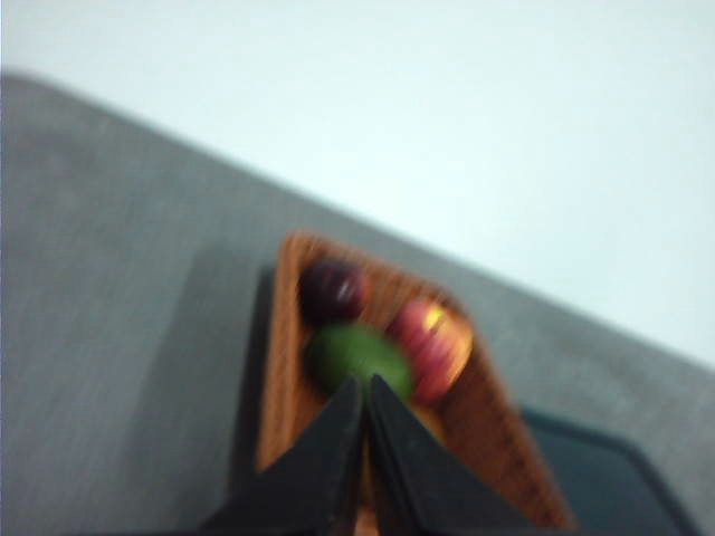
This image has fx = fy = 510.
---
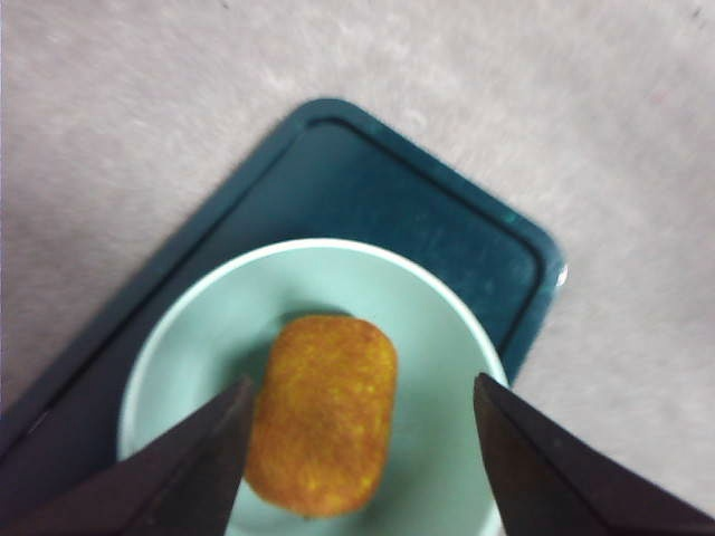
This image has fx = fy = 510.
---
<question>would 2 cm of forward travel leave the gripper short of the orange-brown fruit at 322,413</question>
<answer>Yes.</answer>
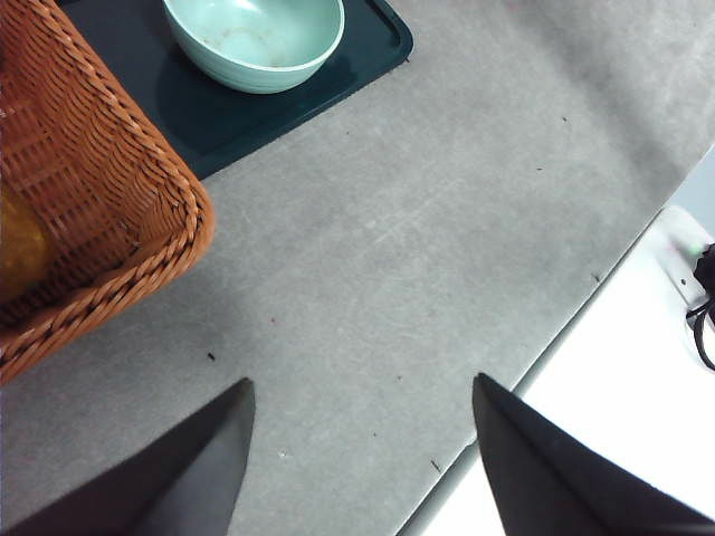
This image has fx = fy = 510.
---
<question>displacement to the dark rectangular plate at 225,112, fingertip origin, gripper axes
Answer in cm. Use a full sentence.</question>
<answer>The arm brings its fingertips to the dark rectangular plate at 225,112 by translating the gripper 10.1 cm to the left, 4.9 cm up and 27.3 cm forward.</answer>
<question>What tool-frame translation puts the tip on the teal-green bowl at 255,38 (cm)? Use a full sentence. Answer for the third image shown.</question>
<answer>Using the gripper's own axes, the move from the fingertips to the teal-green bowl at 255,38 is 8.6 cm to the left, 10.0 cm up and 32.5 cm forward.</answer>
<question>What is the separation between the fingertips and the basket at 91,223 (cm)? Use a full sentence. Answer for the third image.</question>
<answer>The separation between the fingertips and the basket at 91,223 measures 24.4 cm.</answer>
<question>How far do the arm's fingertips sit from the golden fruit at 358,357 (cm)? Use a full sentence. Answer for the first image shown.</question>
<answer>The gap between the jaw tips and the golden fruit at 358,357 is about 23.2 cm.</answer>
